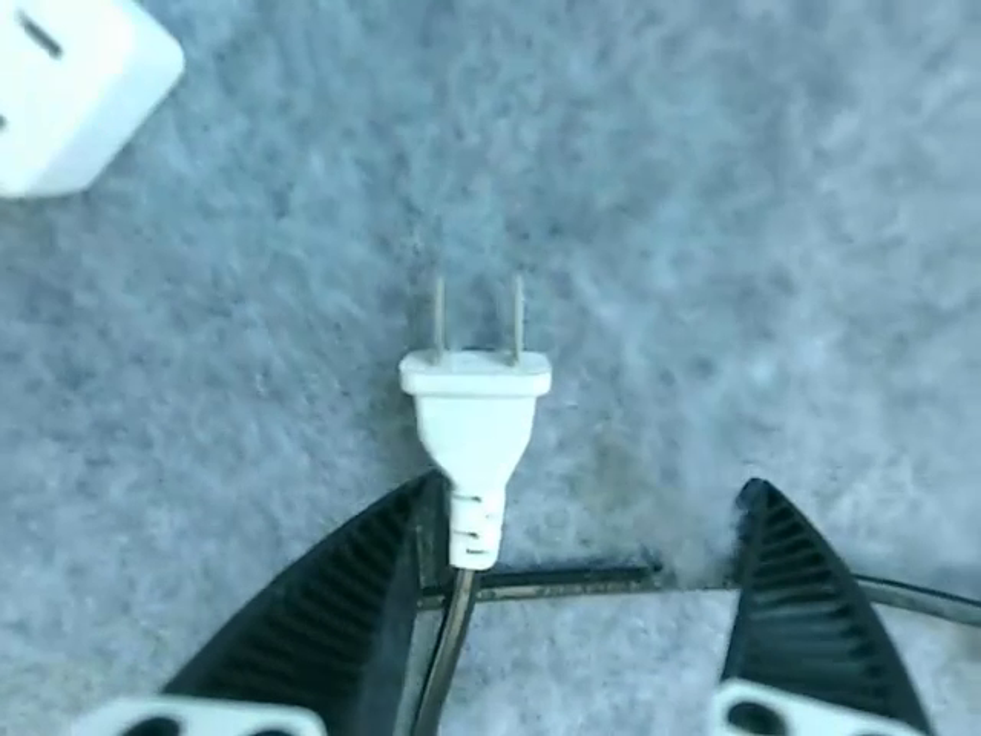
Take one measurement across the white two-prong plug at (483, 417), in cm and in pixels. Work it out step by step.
Physical span ≈ 1.9 cm
Opposite edges: (419, 435), (536, 403)
Span in the image = sqrt((536 - 419)^2 + (435 - 403)^2) = 121 px
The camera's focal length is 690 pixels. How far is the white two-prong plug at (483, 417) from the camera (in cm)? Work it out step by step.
Depth = focal length * physical span / span in the image = 690 * 1.9 / 121 = 10.8 cm
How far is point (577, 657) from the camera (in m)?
0.14
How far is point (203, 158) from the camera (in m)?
0.11
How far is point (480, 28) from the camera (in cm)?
10.3
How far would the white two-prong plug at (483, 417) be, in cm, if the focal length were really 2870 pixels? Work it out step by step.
Depth = focal length * physical span / span in the image = 2870 * 1.9 / 121 = 45.1 cm
